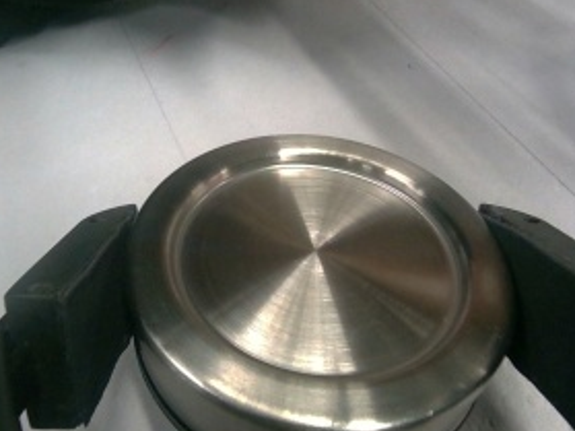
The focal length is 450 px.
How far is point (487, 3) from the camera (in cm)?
17.1
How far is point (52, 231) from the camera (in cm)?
12.6
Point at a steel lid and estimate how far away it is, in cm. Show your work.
Location: (324, 302)
Endpoints: (134, 293), (508, 293)
Apparent size = 508 - 134 = 374 px
Actual size ≈ 6.2 cm
Depth = focal length · actual size / apparent size = 450 · 6.2 / 374 = 7.5 cm
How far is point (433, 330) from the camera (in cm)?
7.1
